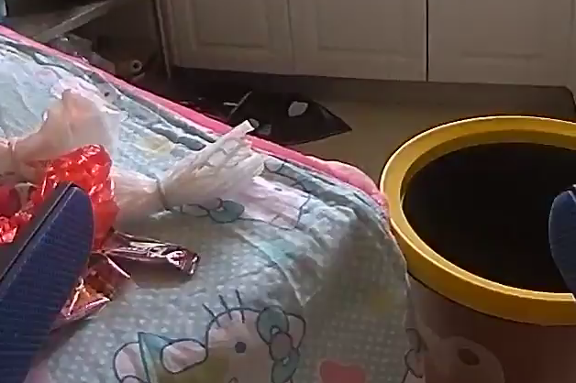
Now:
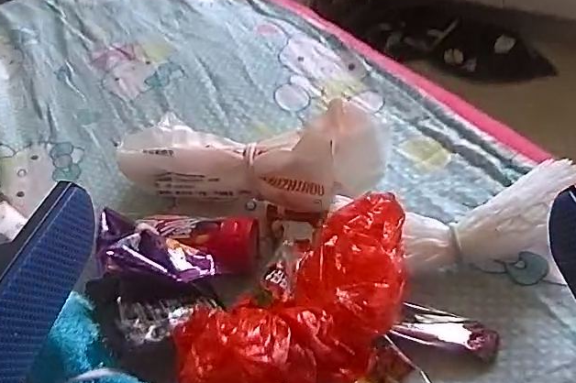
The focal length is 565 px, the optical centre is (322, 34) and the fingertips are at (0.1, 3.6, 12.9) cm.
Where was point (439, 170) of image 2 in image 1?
[164, 155]
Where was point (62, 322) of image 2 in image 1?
out of view
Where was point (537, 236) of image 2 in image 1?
[226, 181]
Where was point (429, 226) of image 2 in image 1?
[139, 179]
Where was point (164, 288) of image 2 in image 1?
out of view
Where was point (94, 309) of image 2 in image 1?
out of view
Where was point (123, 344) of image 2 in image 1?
out of view
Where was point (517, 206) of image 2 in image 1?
[205, 156]
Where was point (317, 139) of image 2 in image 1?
[57, 123]
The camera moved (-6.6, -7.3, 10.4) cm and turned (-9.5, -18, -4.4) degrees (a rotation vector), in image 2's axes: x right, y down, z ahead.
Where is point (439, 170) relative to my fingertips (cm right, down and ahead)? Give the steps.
Match in image 1: (164, 155)
Lens distortion: small
With the camera's turn undone = (164, 155) rotated by (9.5, 18, 4.4) degrees = (342, 51)
Shift in y = 51 - 170 = -119 px
Pixels from centre = 51 - 34 = 17 px
Depth = (focal length × move down - pixels from centre × move ahead) / shift = (565 × (-7.3) - 17 × 10.4) / (-119) = (-4124.5 - 176.8) / (-119) = -4301.3 / (-119) = 36.1 cm
Right of the camera ≈ 7.8 cm
Down from the camera ≈ 9.0 cm
Offset = (right, down, depth) - fingertips = (7.8, 9.0, 36.1) - (0.1, 3.6, 12.9) = (7.7, 5.4, 23.2) cm
Between the fingers? no
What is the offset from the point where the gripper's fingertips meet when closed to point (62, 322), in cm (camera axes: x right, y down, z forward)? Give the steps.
Match in image 1: out of view, so can't triangulate
Depth ≈ 22.1 cm
Right of the camera ≈ -12.3 cm
Down from the camera ≈ 13.6 cm
Offset = (right, down, depth) - fingertips = (-12.3, 13.6, 22.1) - (0.1, 3.6, 12.9) = (-12.4, 10.0, 9.2) cm
Between the fingers? no
